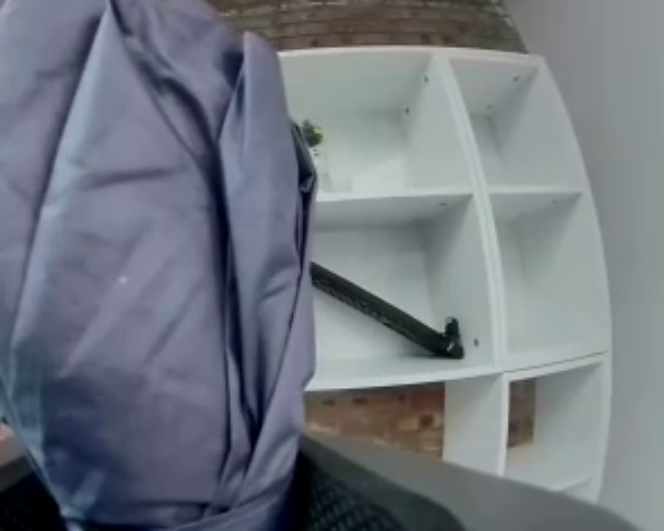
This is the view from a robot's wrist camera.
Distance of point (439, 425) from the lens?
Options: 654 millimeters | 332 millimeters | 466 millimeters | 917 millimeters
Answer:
917 millimeters
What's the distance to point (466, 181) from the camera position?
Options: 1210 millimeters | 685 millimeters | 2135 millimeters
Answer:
685 millimeters
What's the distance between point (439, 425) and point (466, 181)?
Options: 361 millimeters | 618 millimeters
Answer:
618 millimeters
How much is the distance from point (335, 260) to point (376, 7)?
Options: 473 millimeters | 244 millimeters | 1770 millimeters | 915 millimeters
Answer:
915 millimeters
